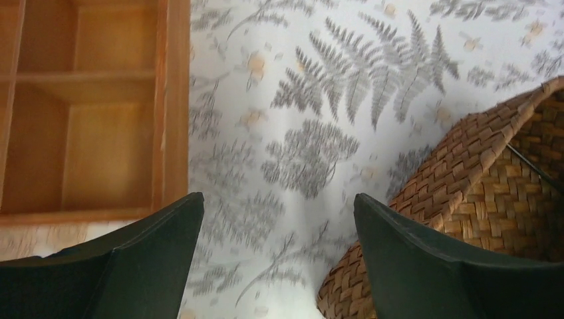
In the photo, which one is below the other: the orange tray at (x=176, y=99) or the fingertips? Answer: the fingertips
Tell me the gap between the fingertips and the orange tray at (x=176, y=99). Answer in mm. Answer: 98
